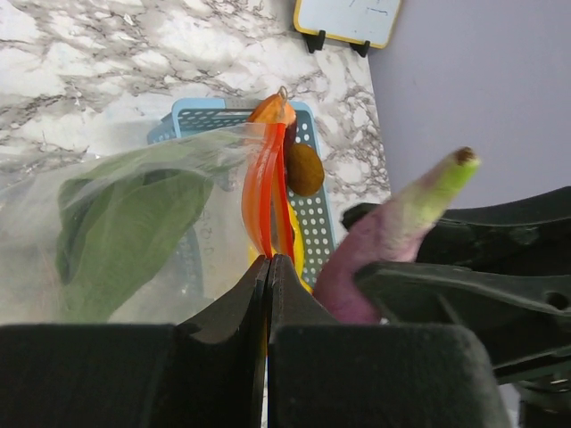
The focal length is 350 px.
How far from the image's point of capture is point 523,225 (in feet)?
0.556

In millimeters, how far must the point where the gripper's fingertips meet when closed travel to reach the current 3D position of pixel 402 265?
54

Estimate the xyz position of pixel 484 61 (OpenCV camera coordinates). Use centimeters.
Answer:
(36.2, -29.2, 64.1)

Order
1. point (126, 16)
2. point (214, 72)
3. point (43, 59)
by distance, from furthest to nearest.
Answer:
point (214, 72) > point (126, 16) > point (43, 59)

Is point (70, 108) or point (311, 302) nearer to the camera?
point (311, 302)

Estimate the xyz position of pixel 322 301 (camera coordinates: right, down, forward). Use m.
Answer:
(0.015, 0.038, 0.158)

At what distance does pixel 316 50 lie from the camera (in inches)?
23.37

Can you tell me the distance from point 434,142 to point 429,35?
212mm

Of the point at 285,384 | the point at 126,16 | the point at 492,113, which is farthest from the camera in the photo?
the point at 492,113

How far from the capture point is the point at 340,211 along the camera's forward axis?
2.127 feet

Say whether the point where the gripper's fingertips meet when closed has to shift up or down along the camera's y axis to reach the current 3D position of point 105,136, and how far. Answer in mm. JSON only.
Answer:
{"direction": "up", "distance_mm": 105}

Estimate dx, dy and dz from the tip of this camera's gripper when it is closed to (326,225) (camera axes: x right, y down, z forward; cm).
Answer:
(6.1, -0.9, 34.5)

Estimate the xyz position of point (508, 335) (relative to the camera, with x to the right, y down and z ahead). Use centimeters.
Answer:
(10.1, 5.4, 15.9)

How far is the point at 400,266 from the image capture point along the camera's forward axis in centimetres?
13.8

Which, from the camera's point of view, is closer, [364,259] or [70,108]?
[364,259]

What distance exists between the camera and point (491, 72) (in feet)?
2.094

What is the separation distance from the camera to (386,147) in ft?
2.641

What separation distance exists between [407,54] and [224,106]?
526 millimetres

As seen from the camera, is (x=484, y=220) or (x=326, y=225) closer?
(x=484, y=220)

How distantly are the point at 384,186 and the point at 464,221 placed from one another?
616 millimetres

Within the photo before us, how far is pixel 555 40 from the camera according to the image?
568mm

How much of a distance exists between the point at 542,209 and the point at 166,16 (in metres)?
0.443

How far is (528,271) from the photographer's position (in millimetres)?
176

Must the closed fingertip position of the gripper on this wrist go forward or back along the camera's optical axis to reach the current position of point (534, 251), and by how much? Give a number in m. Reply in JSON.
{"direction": "forward", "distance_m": 0.030}

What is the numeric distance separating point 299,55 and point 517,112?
40.6 centimetres

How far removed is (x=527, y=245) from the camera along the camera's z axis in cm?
17.8

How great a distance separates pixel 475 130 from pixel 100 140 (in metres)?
0.649
